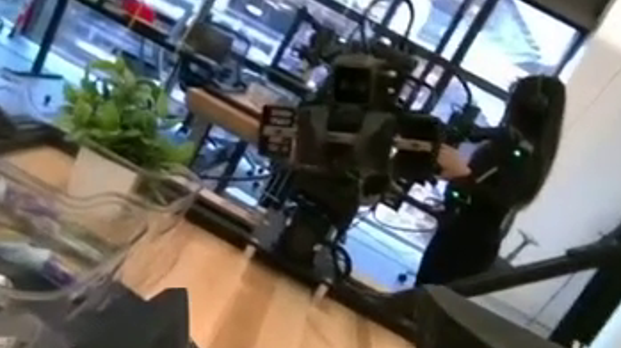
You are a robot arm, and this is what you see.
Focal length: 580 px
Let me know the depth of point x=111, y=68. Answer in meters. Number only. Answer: 0.625
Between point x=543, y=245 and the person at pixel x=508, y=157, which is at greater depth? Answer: point x=543, y=245
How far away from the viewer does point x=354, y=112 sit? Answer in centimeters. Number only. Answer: 62.2
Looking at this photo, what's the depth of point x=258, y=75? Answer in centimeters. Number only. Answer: 458.4
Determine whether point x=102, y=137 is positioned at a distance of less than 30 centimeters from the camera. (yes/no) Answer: no
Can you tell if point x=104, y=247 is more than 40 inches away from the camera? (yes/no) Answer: no
